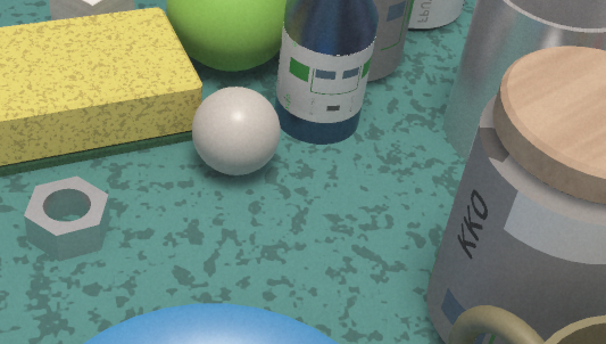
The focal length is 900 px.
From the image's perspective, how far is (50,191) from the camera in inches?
16.09

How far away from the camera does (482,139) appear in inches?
12.98

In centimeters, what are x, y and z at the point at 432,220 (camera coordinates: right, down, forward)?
(6.4, 2.4, 44.5)

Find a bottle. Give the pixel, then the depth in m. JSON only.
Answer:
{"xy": [326, 46], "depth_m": 0.434}

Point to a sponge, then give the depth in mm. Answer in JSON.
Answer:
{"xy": [73, 90], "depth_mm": 431}

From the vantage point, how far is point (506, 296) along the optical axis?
0.342 m

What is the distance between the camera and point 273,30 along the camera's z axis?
0.481 m

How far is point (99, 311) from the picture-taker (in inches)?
15.17

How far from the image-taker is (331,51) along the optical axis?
0.436 m

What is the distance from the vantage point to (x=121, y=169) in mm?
448

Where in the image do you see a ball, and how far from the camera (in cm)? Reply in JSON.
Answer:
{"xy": [235, 130], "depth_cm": 42.3}

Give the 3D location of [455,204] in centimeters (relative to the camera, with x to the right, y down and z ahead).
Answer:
(6.2, 1.3, 36.3)

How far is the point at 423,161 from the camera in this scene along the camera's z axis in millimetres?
476
